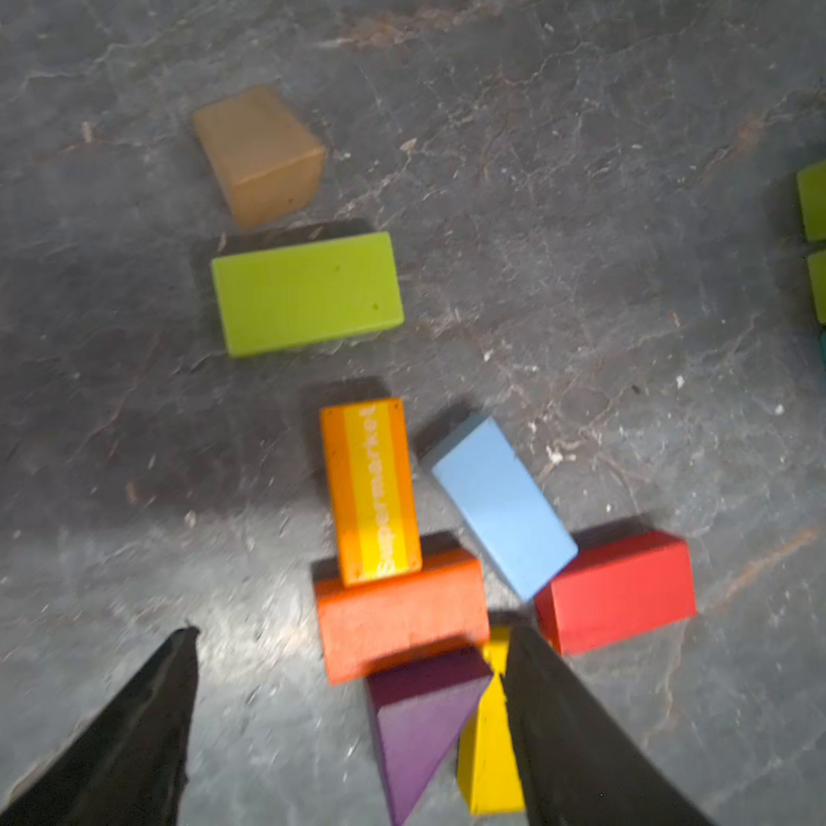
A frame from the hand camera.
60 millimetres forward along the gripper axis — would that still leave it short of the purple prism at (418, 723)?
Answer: nope
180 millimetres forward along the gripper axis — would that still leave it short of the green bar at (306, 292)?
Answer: nope
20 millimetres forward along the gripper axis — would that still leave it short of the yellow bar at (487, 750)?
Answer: yep
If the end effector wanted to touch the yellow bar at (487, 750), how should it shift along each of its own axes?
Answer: 51 millimetres right, 96 millimetres down, 34 millimetres forward
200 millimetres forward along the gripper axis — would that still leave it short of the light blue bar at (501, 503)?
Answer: nope
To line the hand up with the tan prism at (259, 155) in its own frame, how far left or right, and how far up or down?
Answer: 25 millimetres left, 87 millimetres up
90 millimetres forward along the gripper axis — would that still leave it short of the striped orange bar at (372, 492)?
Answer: nope
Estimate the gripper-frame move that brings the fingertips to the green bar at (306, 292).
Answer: 14 millimetres left, 49 millimetres up, 89 millimetres forward
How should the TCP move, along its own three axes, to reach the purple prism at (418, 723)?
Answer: 23 millimetres right, 68 millimetres down, 27 millimetres forward
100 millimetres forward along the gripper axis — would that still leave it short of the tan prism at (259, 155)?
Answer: nope
